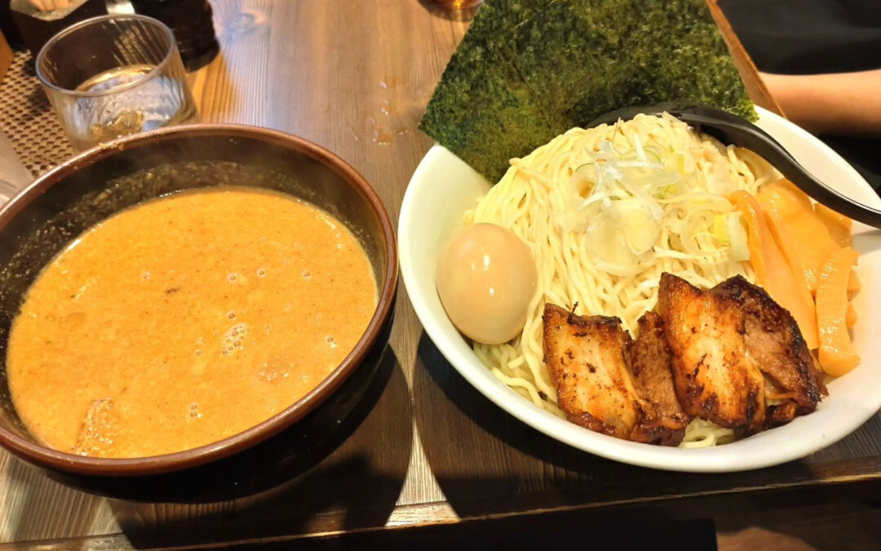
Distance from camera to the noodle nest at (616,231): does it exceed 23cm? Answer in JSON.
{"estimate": true}
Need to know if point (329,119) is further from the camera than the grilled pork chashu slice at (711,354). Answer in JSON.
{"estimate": true}
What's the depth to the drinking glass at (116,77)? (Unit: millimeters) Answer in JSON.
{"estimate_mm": 462}
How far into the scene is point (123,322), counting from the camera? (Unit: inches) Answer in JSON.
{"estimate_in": 12.1}
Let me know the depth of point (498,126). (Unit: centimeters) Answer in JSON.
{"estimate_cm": 38.7}
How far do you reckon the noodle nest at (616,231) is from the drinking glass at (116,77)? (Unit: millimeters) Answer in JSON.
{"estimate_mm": 301}
